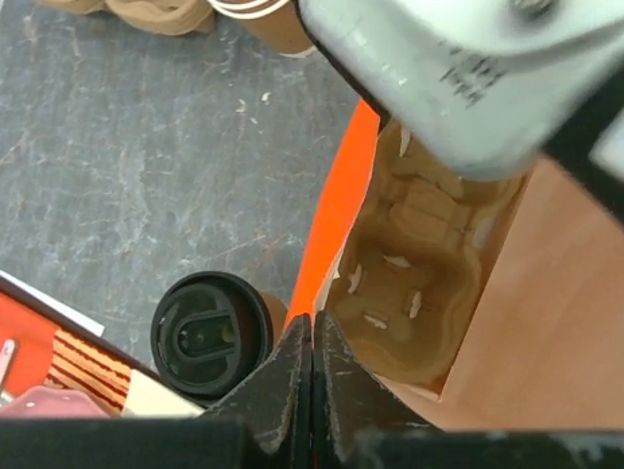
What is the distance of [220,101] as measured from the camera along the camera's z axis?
0.482 meters

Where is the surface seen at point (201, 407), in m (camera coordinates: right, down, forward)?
(-0.093, 0.146, 0.439)

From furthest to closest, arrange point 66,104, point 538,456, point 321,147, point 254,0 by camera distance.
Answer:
point 66,104 → point 321,147 → point 254,0 → point 538,456

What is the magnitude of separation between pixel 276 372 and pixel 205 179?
0.395 meters

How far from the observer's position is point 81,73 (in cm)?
54.1

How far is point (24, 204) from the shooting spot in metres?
0.542

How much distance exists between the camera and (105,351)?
48.3cm

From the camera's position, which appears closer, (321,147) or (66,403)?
(321,147)

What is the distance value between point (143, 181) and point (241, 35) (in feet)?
0.527

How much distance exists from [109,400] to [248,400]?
0.443 metres

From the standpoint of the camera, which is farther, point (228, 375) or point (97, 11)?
point (97, 11)

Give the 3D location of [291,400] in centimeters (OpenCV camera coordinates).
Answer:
(-0.3, 2.7, 8.5)

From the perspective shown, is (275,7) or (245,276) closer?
(275,7)

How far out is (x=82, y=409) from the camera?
0.468 metres

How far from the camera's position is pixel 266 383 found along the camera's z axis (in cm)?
9.3

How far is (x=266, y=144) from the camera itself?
1.513 ft

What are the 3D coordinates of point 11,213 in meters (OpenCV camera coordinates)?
(-0.309, -0.021, 0.546)

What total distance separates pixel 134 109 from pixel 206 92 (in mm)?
79

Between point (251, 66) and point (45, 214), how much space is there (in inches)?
10.04

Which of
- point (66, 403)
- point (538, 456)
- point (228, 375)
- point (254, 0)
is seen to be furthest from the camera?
point (66, 403)

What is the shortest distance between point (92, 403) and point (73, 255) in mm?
144

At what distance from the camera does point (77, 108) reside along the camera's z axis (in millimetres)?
537

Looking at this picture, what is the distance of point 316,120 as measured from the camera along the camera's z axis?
449mm
